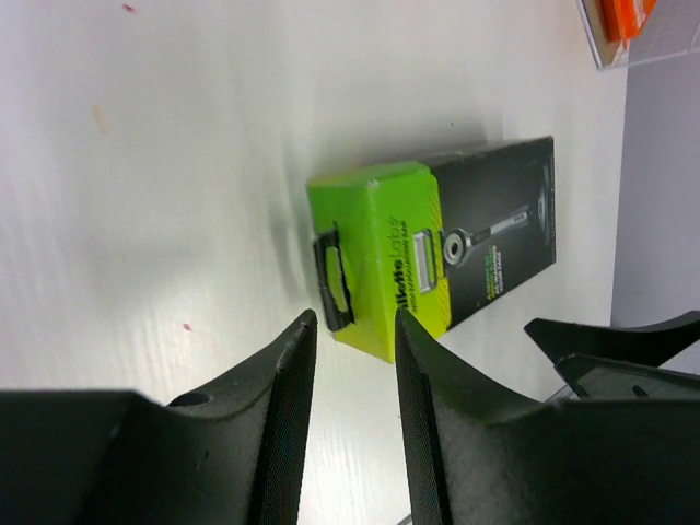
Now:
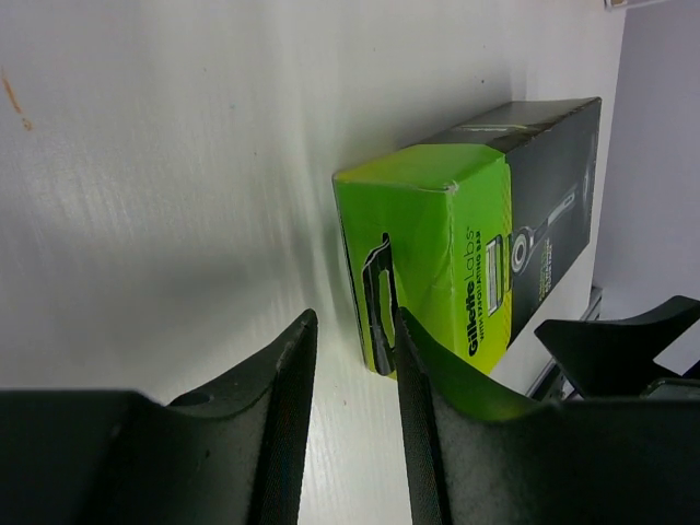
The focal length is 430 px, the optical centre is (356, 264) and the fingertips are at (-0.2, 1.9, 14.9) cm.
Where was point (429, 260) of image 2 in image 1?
[361, 239]
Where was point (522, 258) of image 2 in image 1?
[457, 254]
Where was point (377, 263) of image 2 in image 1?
[325, 240]
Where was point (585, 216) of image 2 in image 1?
[547, 236]
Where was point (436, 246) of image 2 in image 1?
[365, 228]
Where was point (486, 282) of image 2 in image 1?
[416, 265]
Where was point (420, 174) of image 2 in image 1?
[360, 178]
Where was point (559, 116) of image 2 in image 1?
[501, 148]
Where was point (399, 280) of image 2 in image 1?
[345, 256]
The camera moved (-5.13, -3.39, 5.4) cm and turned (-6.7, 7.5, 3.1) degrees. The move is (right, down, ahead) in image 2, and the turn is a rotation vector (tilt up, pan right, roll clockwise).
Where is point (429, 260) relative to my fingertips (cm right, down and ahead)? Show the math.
Match in image 1: (361, 239)
Lens distortion: small
With the camera's turn undone = (361, 239) rotated by (6.7, -7.5, -3.1) degrees = (301, 189)
Parallax in x = 301 - 429 = -128 px
Pixels from centre = 301 - 356 = -55 px
Depth = (focal length * move right - pixels from centre * move ahead) / parallax = (430 * (-5.13) - (-55) * 5.4) / (-128) = (-2205.9 - (-297)) / (-128) = -1908.9 / (-128) = 14.9 cm
Right of the camera = (x - centre x) * depth / focal length = (429 - 356) * 14.9 / 430 = 2.5 cm
Down from the camera = (y - centre y) * depth / focal length = (260 - 264) * 14.9 / 430 = -0.1 cm
From the fingertips = (right, down, depth) - fingertips = (2.5, -0.1, 14.9) - (-0.2, 1.9, 14.9) = (2.7, -2.0, 0.0) cm
Is that point where the fingertips would close? maybe
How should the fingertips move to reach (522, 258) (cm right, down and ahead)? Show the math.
Match in image 1: (457, 254)
Lens distortion: small
With the camera's turn undone = (457, 254) rotated by (6.7, -7.5, -3.1) degrees = (398, 200)
Parallax in x = 398 - 522 = -124 px
Pixels from centre = 398 - 356 = 42 px
Depth = (focal length * move right - pixels from centre * move ahead) / parallax = (430 * (-5.13) - 42 * 5.4) / (-124) = (-2205.9 - 226.8) / (-124) = -2432.7 / (-124) = 19.6 cm
Right of the camera = (x - centre x) * depth / focal length = (522 - 356) * 19.6 / 430 = 7.6 cm
Down from the camera = (y - centre y) * depth / focal length = (258 - 264) * 19.6 / 430 = -0.3 cm
From the fingertips = (right, down, depth) - fingertips = (7.6, -0.3, 19.6) - (-0.2, 1.9, 14.9) = (7.8, -2.2, 4.7) cm
Is that point where the fingertips would close? no
